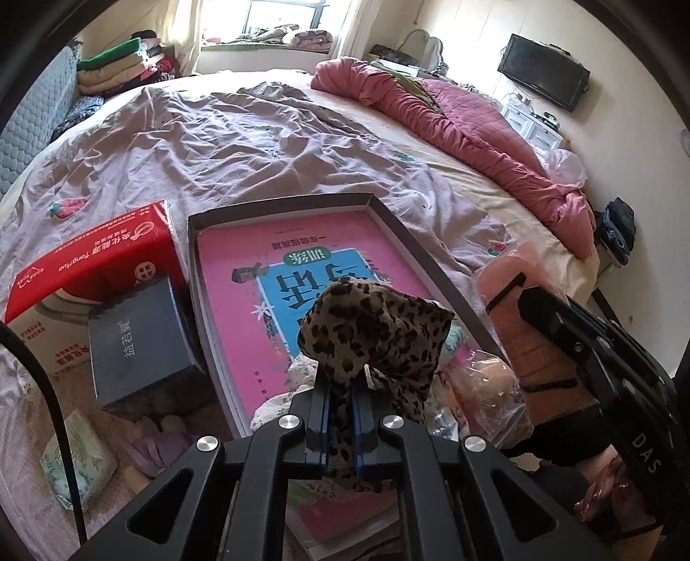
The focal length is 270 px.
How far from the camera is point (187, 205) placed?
28.3 centimetres

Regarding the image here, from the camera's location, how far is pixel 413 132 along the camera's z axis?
74.4cm

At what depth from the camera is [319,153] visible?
0.403 m

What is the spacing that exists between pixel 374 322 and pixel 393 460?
0.165 feet

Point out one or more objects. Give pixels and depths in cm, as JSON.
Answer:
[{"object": "leopard-print cloth", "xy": [376, 337], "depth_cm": 10.1}, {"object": "shallow box", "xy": [389, 221], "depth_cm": 30.7}]

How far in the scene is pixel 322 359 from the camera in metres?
0.100

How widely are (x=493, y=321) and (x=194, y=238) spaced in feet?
0.843

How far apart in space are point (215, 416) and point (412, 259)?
0.250 m

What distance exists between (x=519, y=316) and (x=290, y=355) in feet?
0.525

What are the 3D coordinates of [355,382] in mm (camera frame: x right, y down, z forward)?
(5, 31, 99)

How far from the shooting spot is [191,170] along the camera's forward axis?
1.091ft

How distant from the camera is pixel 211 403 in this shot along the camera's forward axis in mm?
166

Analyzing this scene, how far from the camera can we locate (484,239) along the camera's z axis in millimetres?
387

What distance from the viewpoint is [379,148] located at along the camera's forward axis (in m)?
0.520

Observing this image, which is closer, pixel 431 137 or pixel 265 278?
pixel 265 278

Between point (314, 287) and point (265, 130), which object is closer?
point (314, 287)

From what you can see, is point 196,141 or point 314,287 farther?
point 196,141

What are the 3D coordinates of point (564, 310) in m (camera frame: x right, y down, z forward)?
(0.101, 0.004, 0.090)
